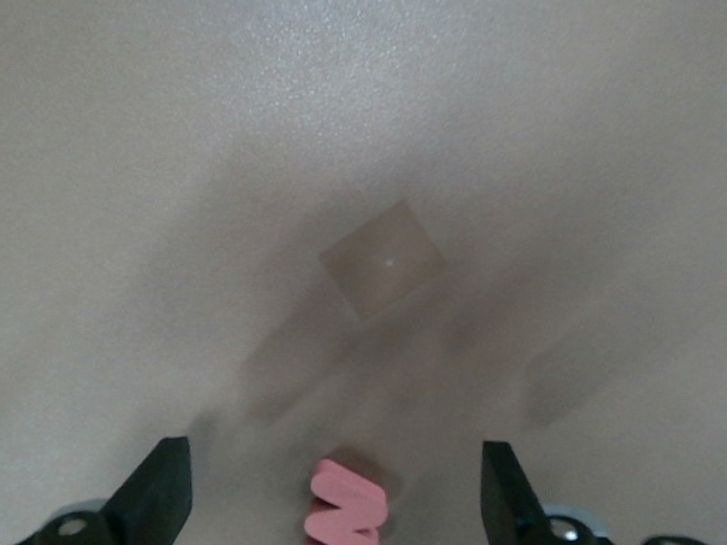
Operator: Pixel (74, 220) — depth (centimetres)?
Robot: 16.0 centimetres
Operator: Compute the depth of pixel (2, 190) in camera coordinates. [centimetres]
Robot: 15.9 centimetres
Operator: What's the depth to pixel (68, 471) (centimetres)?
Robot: 17.6 centimetres
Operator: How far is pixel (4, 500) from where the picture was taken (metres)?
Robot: 0.179 metres
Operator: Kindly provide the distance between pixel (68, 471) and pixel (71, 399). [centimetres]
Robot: 2.5 centimetres
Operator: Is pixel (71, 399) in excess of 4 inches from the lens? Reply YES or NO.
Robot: YES
